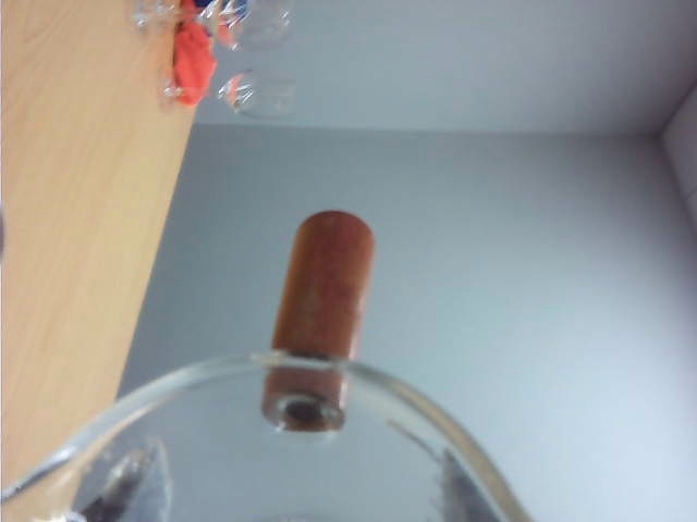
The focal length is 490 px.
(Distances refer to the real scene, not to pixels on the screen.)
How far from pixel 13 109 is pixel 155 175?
13.00 inches

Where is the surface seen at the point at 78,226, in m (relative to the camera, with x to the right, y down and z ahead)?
(-0.309, -0.037, 0.558)

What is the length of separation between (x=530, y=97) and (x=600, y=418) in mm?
1465

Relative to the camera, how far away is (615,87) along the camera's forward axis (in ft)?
7.492

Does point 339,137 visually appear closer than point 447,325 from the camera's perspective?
No

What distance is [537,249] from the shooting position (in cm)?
209.1

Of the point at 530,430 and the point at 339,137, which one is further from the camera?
the point at 339,137

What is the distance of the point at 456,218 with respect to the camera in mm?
2198

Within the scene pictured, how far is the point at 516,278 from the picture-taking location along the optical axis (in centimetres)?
200.5

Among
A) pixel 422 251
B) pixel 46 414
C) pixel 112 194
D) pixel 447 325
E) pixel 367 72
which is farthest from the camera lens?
pixel 367 72

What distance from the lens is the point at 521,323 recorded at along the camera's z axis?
1.887 m

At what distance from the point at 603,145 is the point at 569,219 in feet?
1.825

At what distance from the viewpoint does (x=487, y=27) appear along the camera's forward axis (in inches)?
82.69

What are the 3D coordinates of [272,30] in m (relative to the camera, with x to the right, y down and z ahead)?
(-0.116, -0.325, 0.706)

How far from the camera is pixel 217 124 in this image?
258.4 cm

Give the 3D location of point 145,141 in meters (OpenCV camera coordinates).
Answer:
(-0.307, -0.172, 0.729)

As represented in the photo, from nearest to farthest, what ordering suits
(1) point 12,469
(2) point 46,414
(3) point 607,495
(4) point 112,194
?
(1) point 12,469, (2) point 46,414, (4) point 112,194, (3) point 607,495

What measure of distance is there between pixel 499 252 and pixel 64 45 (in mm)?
1823

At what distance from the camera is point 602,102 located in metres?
2.351

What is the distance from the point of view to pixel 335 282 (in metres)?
0.095

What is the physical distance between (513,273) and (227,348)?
45.73 inches

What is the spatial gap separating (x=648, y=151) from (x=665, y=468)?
151.9cm
